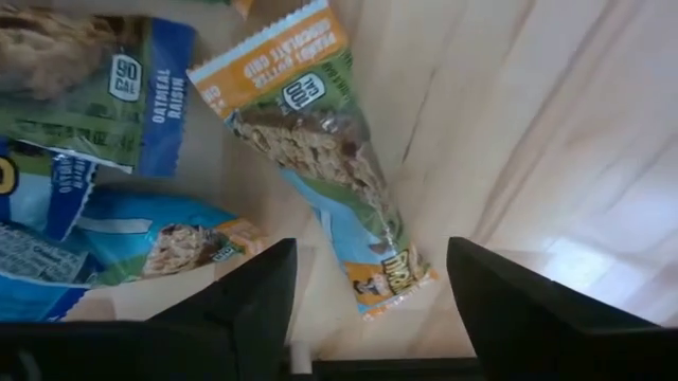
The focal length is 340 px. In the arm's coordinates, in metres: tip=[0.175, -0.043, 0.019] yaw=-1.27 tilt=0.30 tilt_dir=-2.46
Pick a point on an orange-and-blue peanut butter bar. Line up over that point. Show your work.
Orange-and-blue peanut butter bar: at (329, 164)
Going straight down, the gripper lands at: (363, 212)
Offset right in the picture ≈ -0.011 m
Offset up in the picture ≈ 0.021 m
Picture right, in the arm's axes = (cos(yaw), sin(yaw)) = (cos(-1.27), sin(-1.27)) = (0.296, -0.955)
Picture up, in the arm's axes = (-sin(yaw), cos(yaw)) = (0.955, 0.296)
Move = offset right × picture right + offset up × picture up = -0.011 × (0.296, -0.955) + 0.021 × (0.955, 0.296) = (0.017, 0.017) m
New position = tip + move = (0.175, -0.043) + (0.017, 0.017) = (0.192, -0.026) m
Distance to move = √(0.017² + 0.017²) = 0.024 m
Already lined up (within 0.02 m)? 0.024 ≥ 0.02, so no
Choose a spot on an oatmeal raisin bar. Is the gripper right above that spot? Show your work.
Oatmeal raisin bar: at (101, 90)
Going straight down, the gripper lands at: (363, 212)
Offset right in the picture ≈ -0.070 m
Offset up in the picture ≈ 0.049 m
Picture right, in the arm's axes = (cos(yaw), sin(yaw)) = (cos(-1.27), sin(-1.27)) = (0.296, -0.955)
Picture up, in the arm's axes = (-sin(yaw), cos(yaw)) = (0.955, 0.296)
Move = offset right × picture right + offset up × picture up = -0.070 × (0.296, -0.955) + 0.049 × (0.955, 0.296) = (0.026, 0.081) m
New position = tip + move = (0.175, -0.043) + (0.026, 0.081) = (0.201, 0.038) m
Distance to move = √(0.026² + 0.081²) = 0.085 m
Lined up (within 0.02 m)? 0.085 ≥ 0.02, so no
